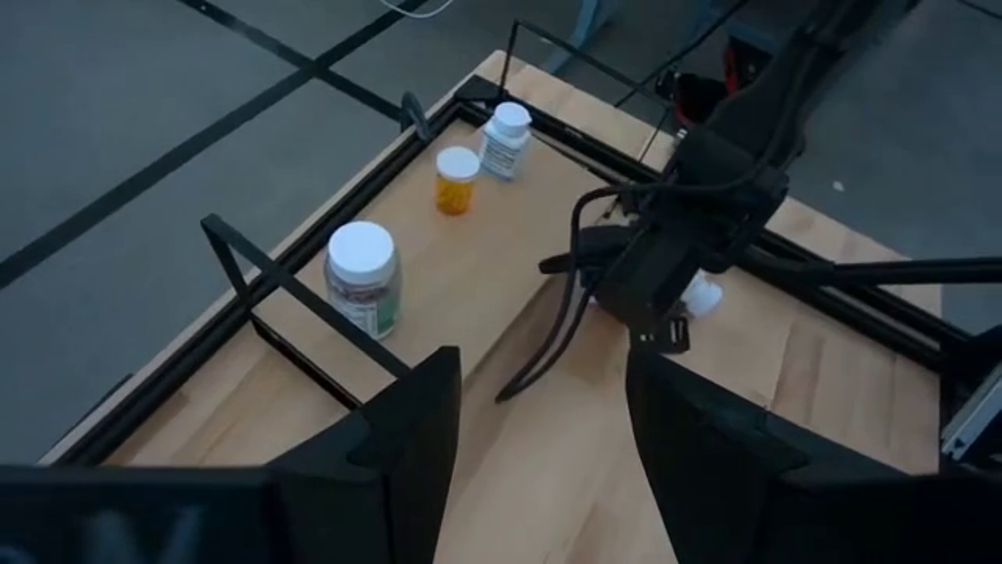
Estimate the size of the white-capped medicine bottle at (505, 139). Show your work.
True size ~ 8.6 cm
Endpoints: (493, 173), (518, 104)
Apparent size = sqrt((518 - 493)**2 + (173 - 104)**2) = 73 px
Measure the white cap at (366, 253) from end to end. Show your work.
True size ~ 5.0 cm
Endpoints: (327, 253), (393, 253)
Apparent size = 393 - 327 = 66 px
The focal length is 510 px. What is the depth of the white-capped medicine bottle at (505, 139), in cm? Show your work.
Distance = focal length * true size / apparent size = 510 * 8.6 / 73 = 60.1 cm
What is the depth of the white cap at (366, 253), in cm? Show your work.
Distance = focal length * true size / apparent size = 510 * 5.0 / 66 = 38.6 cm
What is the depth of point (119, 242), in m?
1.442
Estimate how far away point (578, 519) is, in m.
0.469
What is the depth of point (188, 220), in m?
1.525
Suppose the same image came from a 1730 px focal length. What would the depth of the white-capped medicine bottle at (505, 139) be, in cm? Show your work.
Distance = focal length * true size / apparent size = 1730 * 8.6 / 73 = 203.8 cm
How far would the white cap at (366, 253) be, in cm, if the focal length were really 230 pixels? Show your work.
Distance = focal length * true size / apparent size = 230 * 5.0 / 66 = 17.4 cm
